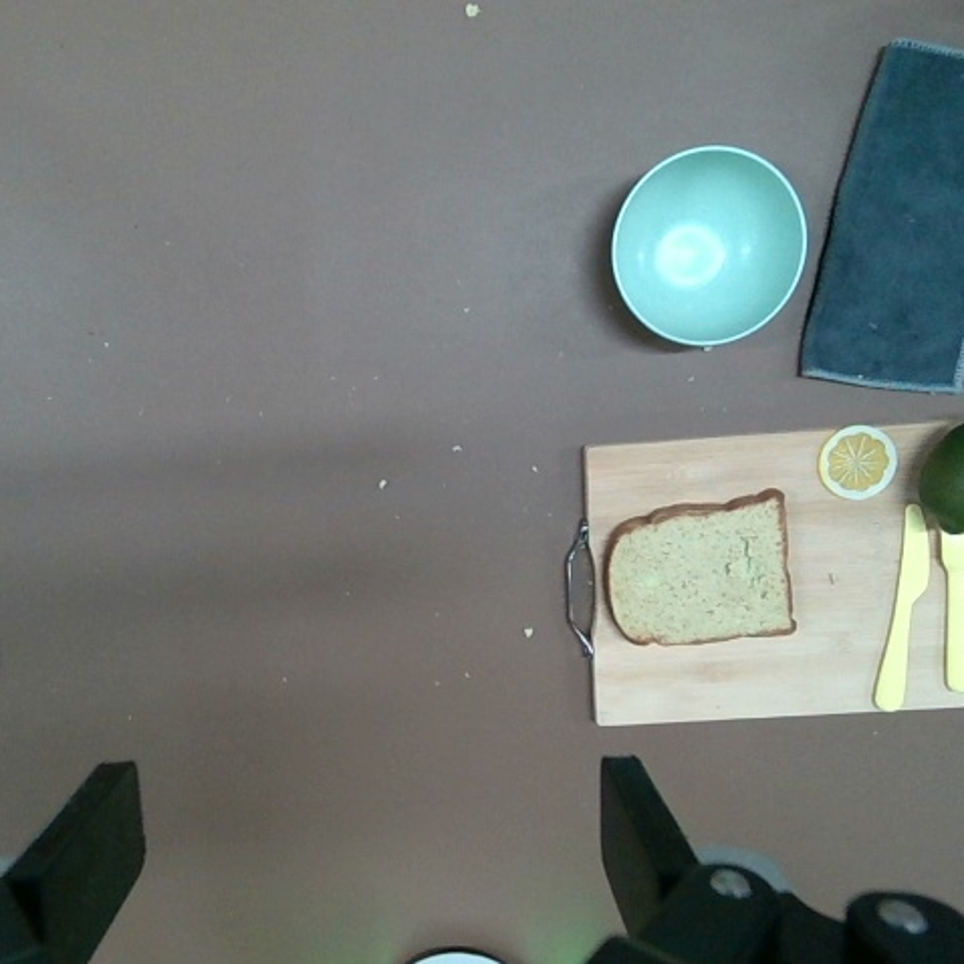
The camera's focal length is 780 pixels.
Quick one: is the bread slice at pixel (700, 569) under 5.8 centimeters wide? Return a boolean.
false
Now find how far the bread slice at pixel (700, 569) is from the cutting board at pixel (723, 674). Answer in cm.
9.2 centimeters or so.
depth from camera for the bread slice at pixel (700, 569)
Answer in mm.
620 millimeters.
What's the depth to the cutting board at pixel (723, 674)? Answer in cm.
Roughly 63.5 centimeters.
